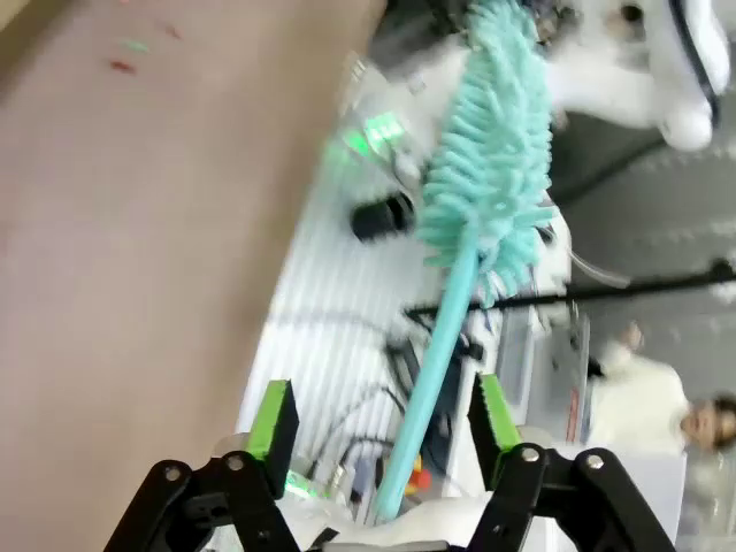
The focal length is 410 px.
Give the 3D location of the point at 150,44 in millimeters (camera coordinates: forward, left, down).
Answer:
(391, 278, -308)

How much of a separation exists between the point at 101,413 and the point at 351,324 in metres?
0.54

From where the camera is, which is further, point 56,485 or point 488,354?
point 488,354

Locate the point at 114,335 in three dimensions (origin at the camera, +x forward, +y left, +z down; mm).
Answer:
(342, 250, 38)

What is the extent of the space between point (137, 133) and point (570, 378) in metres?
1.07

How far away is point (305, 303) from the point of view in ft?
2.46

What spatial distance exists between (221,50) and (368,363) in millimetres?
626

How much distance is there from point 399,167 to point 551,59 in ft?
1.51

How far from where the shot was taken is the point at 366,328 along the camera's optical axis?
849 millimetres

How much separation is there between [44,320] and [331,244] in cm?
58.4

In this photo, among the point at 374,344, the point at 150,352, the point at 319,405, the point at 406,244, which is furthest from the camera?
the point at 406,244

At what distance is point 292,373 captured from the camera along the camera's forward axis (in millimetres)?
694

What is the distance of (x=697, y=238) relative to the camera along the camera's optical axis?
2073mm

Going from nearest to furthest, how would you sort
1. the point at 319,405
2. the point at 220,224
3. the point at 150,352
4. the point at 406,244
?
1. the point at 150,352
2. the point at 220,224
3. the point at 319,405
4. the point at 406,244

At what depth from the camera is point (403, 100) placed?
79.7 cm

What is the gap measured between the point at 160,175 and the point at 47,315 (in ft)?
0.63

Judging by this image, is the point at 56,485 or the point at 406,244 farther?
the point at 406,244

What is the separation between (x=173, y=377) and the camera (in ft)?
1.25

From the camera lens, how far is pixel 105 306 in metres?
0.34

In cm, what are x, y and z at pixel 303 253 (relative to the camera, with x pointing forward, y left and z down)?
(76.4, 13.7, -7.8)

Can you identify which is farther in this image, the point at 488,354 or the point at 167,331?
the point at 488,354

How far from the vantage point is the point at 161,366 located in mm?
374

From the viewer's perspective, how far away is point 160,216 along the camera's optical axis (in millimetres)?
395
